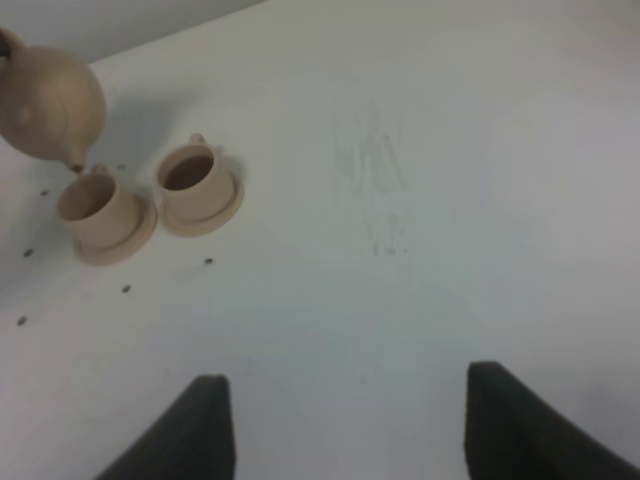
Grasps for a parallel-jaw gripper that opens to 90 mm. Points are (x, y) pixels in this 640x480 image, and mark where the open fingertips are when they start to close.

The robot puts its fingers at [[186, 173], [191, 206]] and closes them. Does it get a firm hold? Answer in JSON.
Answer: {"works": false, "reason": "too_narrow"}

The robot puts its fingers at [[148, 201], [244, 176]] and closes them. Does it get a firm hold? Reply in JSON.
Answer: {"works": true}

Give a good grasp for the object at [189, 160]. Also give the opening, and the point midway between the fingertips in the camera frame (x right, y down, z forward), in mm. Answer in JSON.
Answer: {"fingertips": [[148, 196], [245, 168]], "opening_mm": 90, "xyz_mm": [-111, -52, 539]}

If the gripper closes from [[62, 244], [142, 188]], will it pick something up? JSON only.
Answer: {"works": true}

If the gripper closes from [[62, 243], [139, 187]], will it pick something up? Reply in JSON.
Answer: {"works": true}

